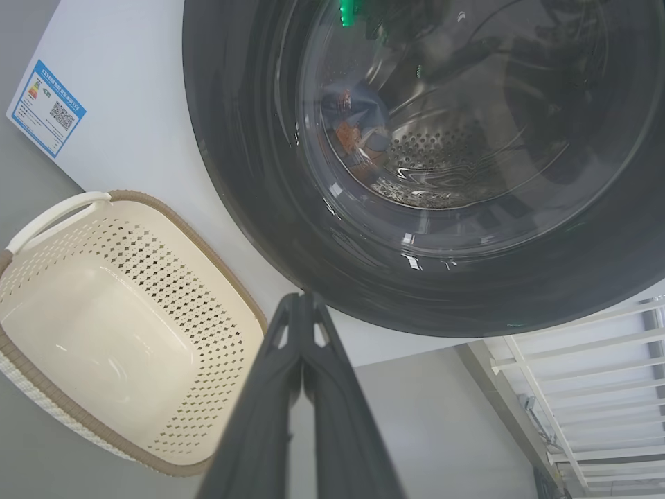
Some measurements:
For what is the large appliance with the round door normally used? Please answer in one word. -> Laundry
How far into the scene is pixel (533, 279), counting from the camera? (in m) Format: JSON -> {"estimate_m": 0.349}
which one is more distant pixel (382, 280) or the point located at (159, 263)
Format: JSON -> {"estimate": "point located at (159, 263)"}
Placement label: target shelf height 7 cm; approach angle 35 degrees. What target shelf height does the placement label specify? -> 7 cm
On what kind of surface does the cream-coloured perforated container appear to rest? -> A plain grey floor
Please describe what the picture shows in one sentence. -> The picture shows a white front-loading washing machine with a dark round door, beside an empty cream-coloured basket with a brown rim, with a gripper at the lower edge and a white rack at the right.
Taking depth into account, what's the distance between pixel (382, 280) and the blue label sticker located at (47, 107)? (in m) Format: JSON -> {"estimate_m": 0.434}
